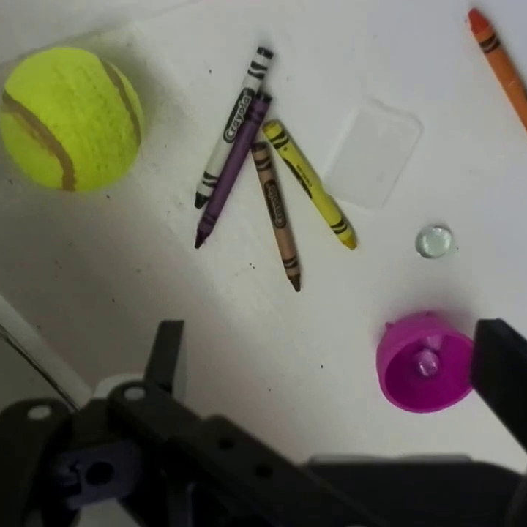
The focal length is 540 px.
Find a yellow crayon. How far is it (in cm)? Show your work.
Location: (311, 187)
Endpoints: (268, 122), (356, 246)
Span in pixels = sqrt((356 - 268)^2 + (246 - 122)^2) = 152 px
Actual span: about 8.5 cm
Distance from the camera = focal length * actual span / span in pixels = 540 * 8.5 / 152 = 30.2 cm
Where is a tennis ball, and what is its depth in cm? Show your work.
Location: (73, 120)
Endpoints: (0, 104), (142, 134)
Span in pixels = sqrt((142 - 0)^2 + (134 - 104)^2) = 145 px
Actual span: about 5.8 cm
Distance from the camera = focal length * actual span / span in pixels = 540 * 5.8 / 145 = 21.6 cm
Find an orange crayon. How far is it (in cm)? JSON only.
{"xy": [511, 85], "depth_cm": 26.3}
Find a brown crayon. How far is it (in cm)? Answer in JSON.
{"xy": [276, 215], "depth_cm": 28.9}
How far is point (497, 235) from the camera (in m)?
0.302
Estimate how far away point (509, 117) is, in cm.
27.4
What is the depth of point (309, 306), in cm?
32.2
